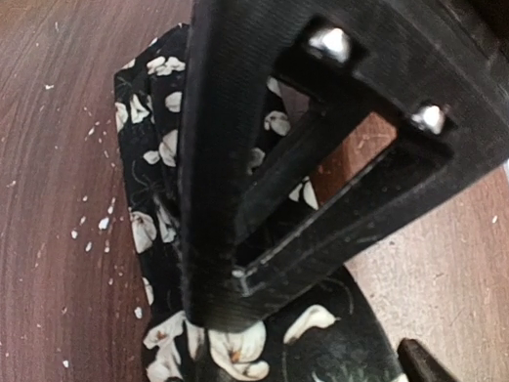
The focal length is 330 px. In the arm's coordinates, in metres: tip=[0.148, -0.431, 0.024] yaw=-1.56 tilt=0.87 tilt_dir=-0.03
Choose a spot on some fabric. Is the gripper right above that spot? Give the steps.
Fabric: at (320, 358)
Where the gripper would land: (301, 357)
Gap right in the picture ≈ 0.004 m
Gap up in the picture ≈ 0.002 m
Picture right, in the arm's axes = (cos(yaw), sin(yaw)) = (cos(-1.56), sin(-1.56)) = (0.011, -1.000)
Picture up, in the arm's axes = (-sin(yaw), cos(yaw)) = (1.000, 0.011)
Move = gap right × picture right + gap up × picture up = 0.004 × (0.011, -1.000) + 0.002 × (1.000, 0.011) = (0.002, -0.004) m
New position = tip + move = (0.148, -0.431) + (0.002, -0.004) = (0.150, -0.435) m
Distance to move = √(0.002² + (-0.004)²) = 0.004 m
Lined up (within 0.02 m)? 0.004 < 0.02, so yes
